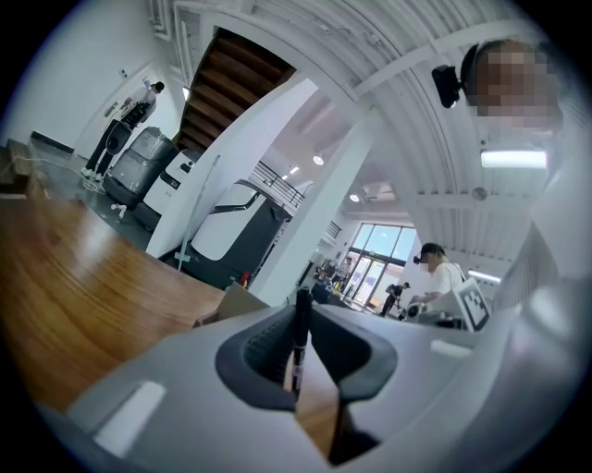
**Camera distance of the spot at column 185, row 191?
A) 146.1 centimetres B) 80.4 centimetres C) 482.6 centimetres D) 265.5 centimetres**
B

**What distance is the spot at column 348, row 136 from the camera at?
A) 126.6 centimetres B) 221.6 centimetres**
A

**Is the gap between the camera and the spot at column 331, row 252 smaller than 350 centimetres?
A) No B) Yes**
A

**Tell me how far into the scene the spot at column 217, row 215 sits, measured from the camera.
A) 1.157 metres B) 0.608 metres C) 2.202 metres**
A

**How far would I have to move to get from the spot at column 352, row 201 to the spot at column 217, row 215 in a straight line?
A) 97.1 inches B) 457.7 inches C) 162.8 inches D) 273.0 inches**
D

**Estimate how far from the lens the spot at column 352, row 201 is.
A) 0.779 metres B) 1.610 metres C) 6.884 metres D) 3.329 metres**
C

